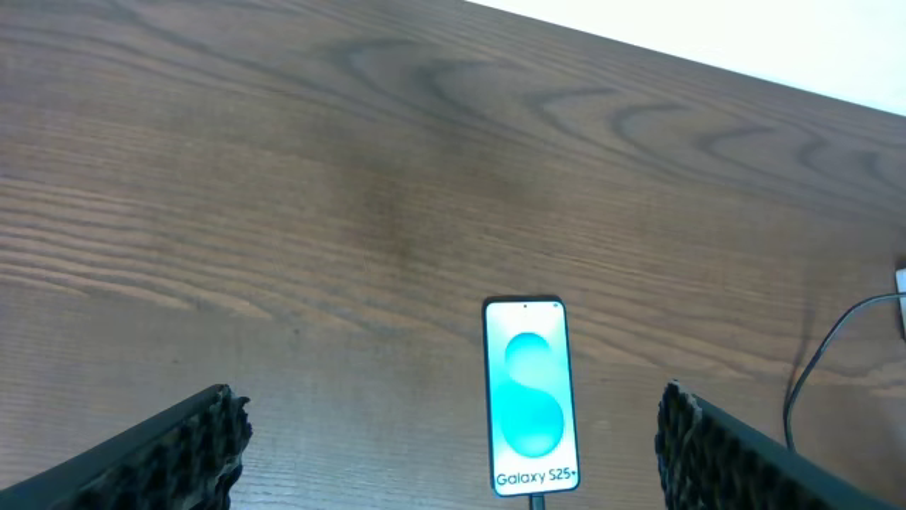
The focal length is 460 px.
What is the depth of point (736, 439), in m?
0.077
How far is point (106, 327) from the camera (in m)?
0.340
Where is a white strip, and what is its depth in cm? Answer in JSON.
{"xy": [823, 47], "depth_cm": 49.1}
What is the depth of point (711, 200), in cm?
48.4
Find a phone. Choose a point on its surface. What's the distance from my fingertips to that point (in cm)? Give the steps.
Where the fingertips would meet: at (452, 418), depth ≈ 9.5 cm
Phone: at (532, 439), depth ≈ 38.0 cm
Ahead = object depth − fingertip depth = 38.0 − 9.5 = 28.5 cm
Right of the fingertips ≈ 6.4 cm
Down from the fingertips ≈ 11.9 cm
Distance = √(ahead² + right² + down²) = √(28.5² + 6.4² + 11.9²) = 31.5 cm
